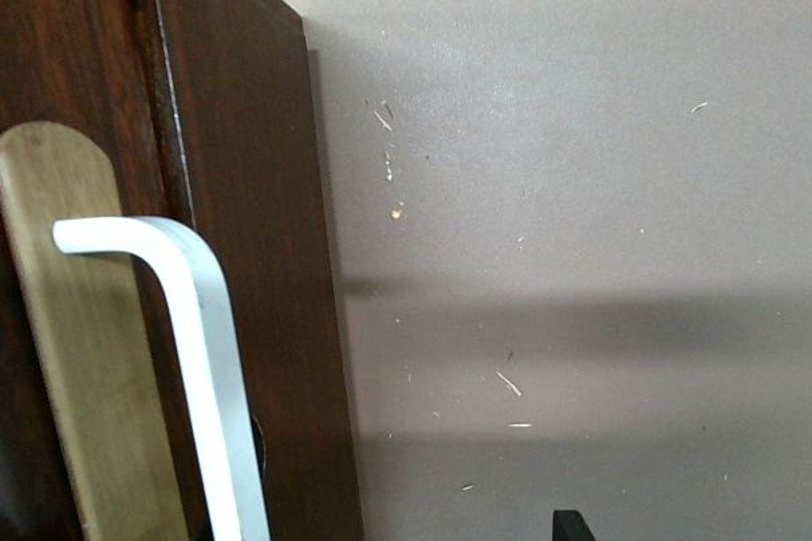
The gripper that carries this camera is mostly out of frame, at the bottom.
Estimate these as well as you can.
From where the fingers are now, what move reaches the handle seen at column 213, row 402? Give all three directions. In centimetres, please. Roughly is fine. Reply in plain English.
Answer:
4 cm left, 5 cm up and 5 cm back in the hand's frame.
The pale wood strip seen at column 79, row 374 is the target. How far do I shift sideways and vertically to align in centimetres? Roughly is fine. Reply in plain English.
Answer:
Roughly 7 cm left and 6 cm up.
